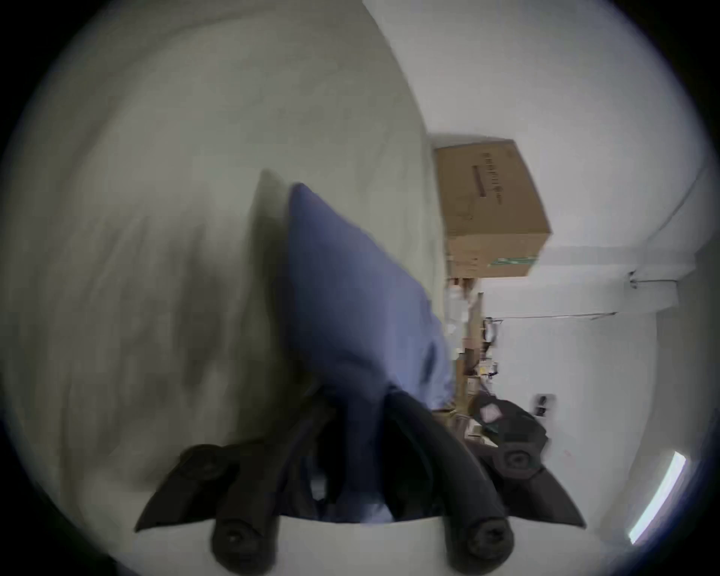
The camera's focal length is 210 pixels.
<question>which is nearer, the spot at (x=471, y=209) or the spot at (x=410, y=252)
A: the spot at (x=471, y=209)
B: the spot at (x=410, y=252)</question>
<answer>B</answer>
<question>Guess how far the spot at (x=527, y=363) is from the lens.
A: 109 centimetres
B: 223 centimetres</question>
<answer>B</answer>
<question>Estimate the distance that separates the spot at (x=410, y=252) and the spot at (x=471, y=209).
A: 75 centimetres
B: 43 centimetres</question>
<answer>A</answer>
<question>Which of these is closer to the viewer: the spot at (x=415, y=197) or the spot at (x=372, y=182)?
A: the spot at (x=372, y=182)
B: the spot at (x=415, y=197)</question>
<answer>A</answer>
<question>In this image, which is closer: the spot at (x=279, y=170) or the spot at (x=516, y=396)?
A: the spot at (x=279, y=170)
B: the spot at (x=516, y=396)</question>
<answer>A</answer>
<question>Find the distance between the spot at (x=372, y=182) and the spot at (x=415, y=197).
A: 10 centimetres
B: 6 centimetres
C: 18 centimetres</question>
<answer>C</answer>
<question>Based on this photo, what's the distance between the spot at (x=527, y=363) and the spot at (x=279, y=170)?
A: 334 centimetres
B: 622 centimetres</question>
<answer>A</answer>
